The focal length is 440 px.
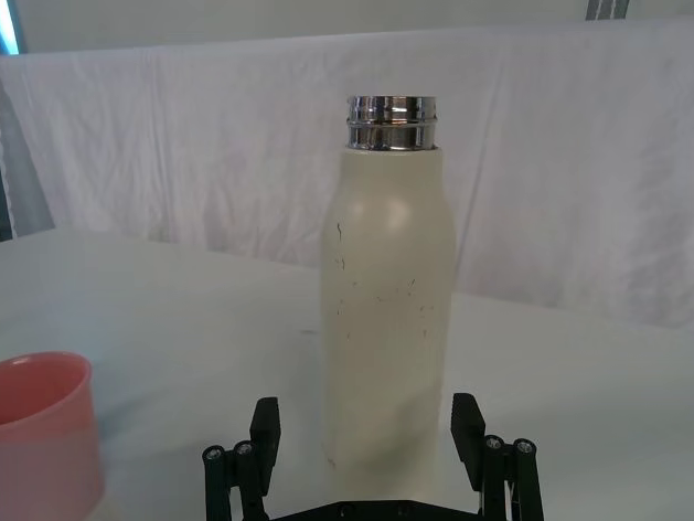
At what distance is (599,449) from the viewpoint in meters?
0.291

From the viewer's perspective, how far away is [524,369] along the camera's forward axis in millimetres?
384

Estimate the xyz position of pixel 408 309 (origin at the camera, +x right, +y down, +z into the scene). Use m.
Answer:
(0.027, 0.021, 0.189)

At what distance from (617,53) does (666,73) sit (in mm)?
52

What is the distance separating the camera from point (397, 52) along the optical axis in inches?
21.16

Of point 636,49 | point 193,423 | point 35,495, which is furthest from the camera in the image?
point 636,49

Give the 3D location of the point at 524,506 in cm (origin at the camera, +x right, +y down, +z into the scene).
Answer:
(5.3, 7.3, 12.7)

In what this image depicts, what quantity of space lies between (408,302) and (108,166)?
788mm

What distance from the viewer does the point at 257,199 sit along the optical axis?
2.258 feet

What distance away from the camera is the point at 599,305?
531 mm

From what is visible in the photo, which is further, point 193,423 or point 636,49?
point 636,49

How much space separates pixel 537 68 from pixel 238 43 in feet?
1.347

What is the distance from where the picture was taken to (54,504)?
21.9 centimetres

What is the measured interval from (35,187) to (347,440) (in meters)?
0.969

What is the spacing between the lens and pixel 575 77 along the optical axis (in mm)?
471

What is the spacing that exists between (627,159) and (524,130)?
0.113 metres

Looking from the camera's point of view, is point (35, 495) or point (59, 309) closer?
point (35, 495)

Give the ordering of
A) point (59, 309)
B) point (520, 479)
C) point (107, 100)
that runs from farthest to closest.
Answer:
point (107, 100)
point (59, 309)
point (520, 479)

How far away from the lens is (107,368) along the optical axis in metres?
0.379

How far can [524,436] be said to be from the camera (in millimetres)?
303

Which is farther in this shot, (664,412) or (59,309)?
(59,309)

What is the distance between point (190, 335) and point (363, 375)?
29.2 centimetres

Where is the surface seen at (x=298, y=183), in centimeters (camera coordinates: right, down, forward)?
(-7.2, -11.4, 65.0)
